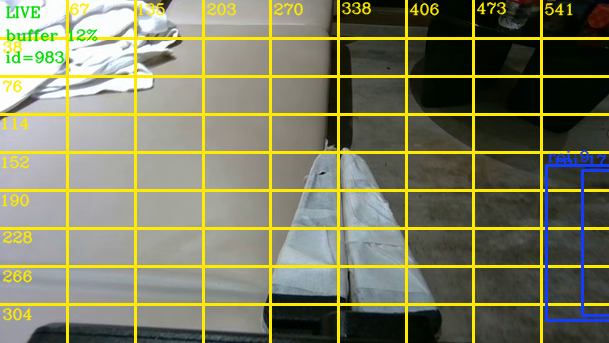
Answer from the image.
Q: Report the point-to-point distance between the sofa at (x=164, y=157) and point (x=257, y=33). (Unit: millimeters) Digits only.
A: 467
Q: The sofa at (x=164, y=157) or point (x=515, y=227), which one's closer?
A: sofa at (x=164, y=157)
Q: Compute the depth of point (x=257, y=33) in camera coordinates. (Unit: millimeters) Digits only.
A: 794
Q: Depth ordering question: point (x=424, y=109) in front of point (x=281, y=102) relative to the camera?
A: No
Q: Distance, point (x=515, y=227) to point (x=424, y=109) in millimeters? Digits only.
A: 612
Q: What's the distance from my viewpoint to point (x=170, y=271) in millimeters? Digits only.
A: 343
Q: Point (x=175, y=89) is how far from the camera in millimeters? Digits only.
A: 596
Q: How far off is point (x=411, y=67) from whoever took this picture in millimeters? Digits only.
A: 1592
